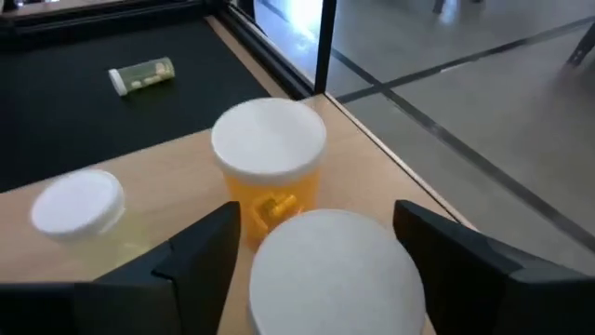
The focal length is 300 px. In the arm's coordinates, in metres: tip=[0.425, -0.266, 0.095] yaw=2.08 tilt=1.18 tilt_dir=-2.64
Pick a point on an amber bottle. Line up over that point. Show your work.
Amber bottle: at (270, 164)
Where the gripper would land: (311, 321)
Error right in the picture ~ -0.020 m
Error up in the picture ~ 0.010 m
Picture right, in the arm's axes = (cos(yaw), sin(yaw)) = (cos(2.08), sin(2.08)) = (-0.487, 0.873)
Picture up, in the arm's axes = (-sin(yaw), cos(yaw)) = (-0.873, -0.487)
Move = error right * picture right + error up * picture up = -0.020 * (-0.487, 0.873) + 0.010 * (-0.873, -0.487) = (0.001, -0.022) m
Target = tip + move = (0.425, -0.266) + (0.001, -0.022) = (0.426, -0.288) m
Length of the move = sqrt(0.001**2 + (-0.022)**2) = 0.022 m
Lined up before moving (within 0.02 m)? 0.022 >= 0.02, so no
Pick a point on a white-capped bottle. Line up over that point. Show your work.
White-capped bottle: at (336, 270)
Where the gripper would land: (311, 321)
Error right in the picture ~ 0.000 m
Error up in the picture ~ -0.029 m, after correcting for the viewing angle (in raw pixels, the point is above the landing spot)
Picture right, in the arm's axes = (cos(yaw), sin(yaw)) = (cos(2.08), sin(2.08)) = (-0.487, 0.873)
Picture up, in the arm's axes = (-sin(yaw), cos(yaw)) = (-0.873, -0.487)
Move = error right * picture right + error up * picture up = 0.000 * (-0.487, 0.873) + (-0.029) * (-0.873, -0.487) = (0.025, 0.014) m
Target = tip + move = (0.425, -0.266) + (0.025, 0.014) = (0.450, -0.252) m
Length of the move = sqrt(0.025**2 + 0.014**2) = 0.029 m
Lined up before moving (within 0.02 m)? 0.029 >= 0.02, so no
